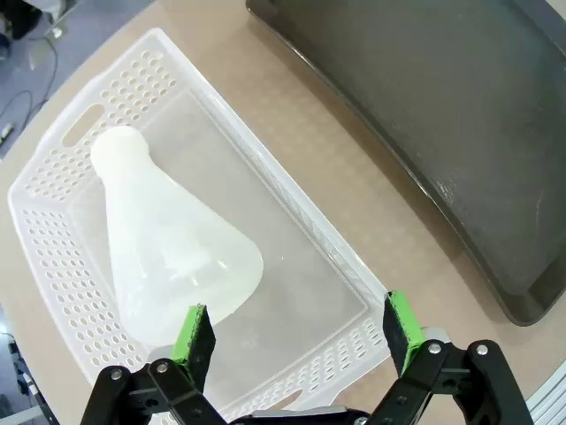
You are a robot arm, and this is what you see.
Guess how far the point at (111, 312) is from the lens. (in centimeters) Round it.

26 cm

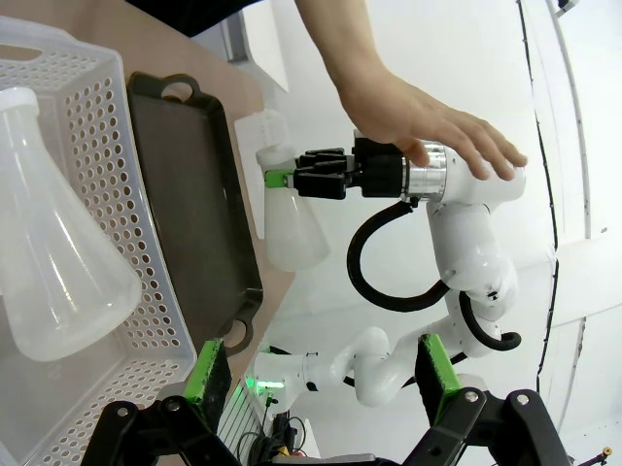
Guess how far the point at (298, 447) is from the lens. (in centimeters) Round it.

120 cm

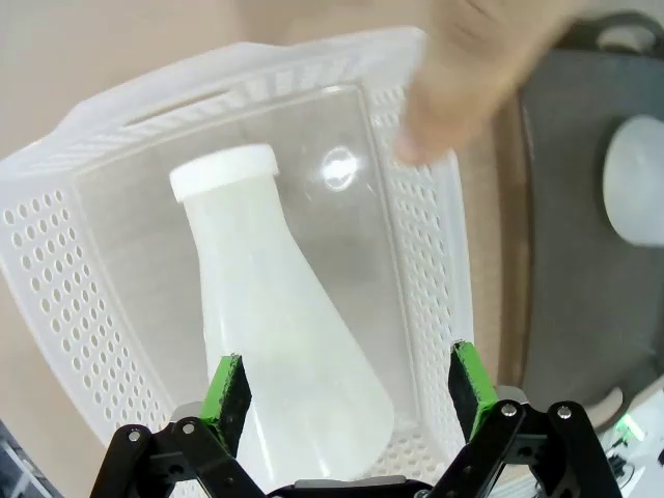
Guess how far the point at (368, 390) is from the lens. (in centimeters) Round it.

18 cm

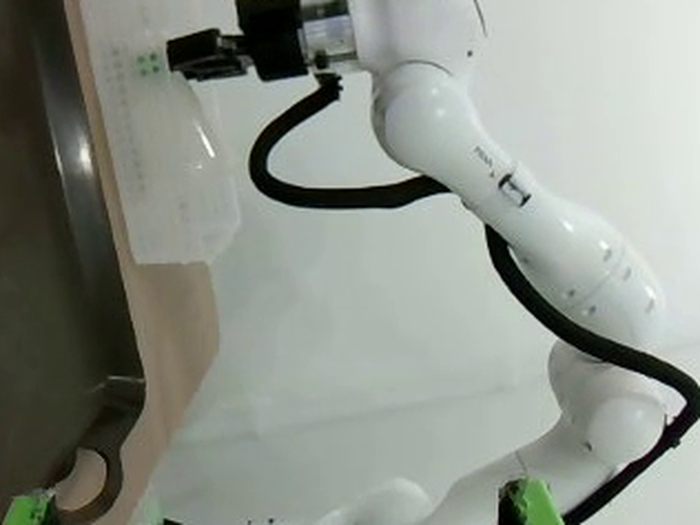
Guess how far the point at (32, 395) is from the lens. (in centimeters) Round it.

48 cm

